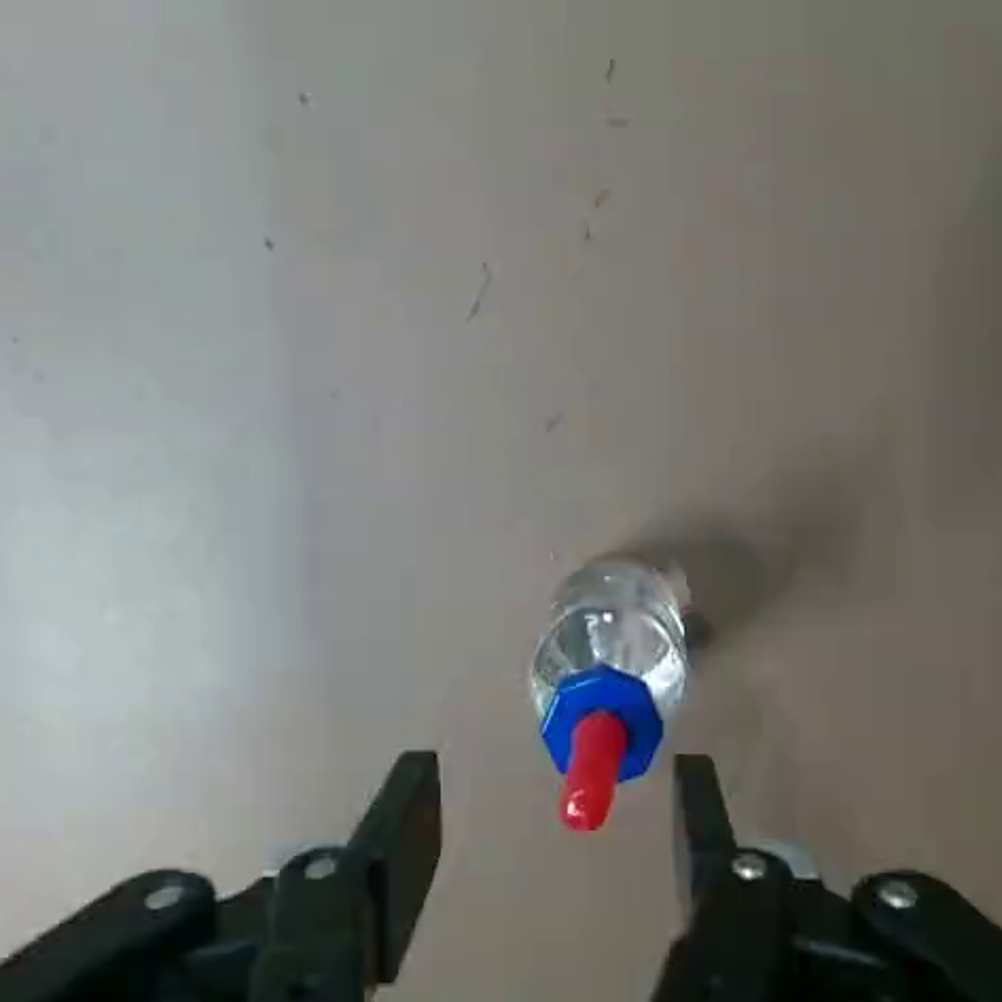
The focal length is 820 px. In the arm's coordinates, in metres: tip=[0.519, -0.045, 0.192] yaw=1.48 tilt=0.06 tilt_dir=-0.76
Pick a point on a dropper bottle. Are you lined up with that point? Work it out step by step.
Dropper bottle: at (606, 670)
Where the gripper would land: (602, 564)
Error right in the picture ~ 0.006 m
Error up in the picture ~ -0.011 m
Picture right, in the arm's axes = (cos(yaw), sin(yaw)) = (cos(1.48), sin(1.48)) = (0.091, 0.996)
Picture up, in the arm's axes = (-sin(yaw), cos(yaw)) = (-0.996, 0.091)
Move = error right * picture right + error up * picture up = 0.006 * (0.091, 0.996) + (-0.011) * (-0.996, 0.091) = (0.012, 0.005) m
Target = tip + move = (0.519, -0.045) + (0.012, 0.005) = (0.531, -0.040) m
Length of the move = sqrt(0.012**2 + 0.005**2) = 0.013 m
Lined up (within 0.02 m)? 0.013 < 0.02, so yes
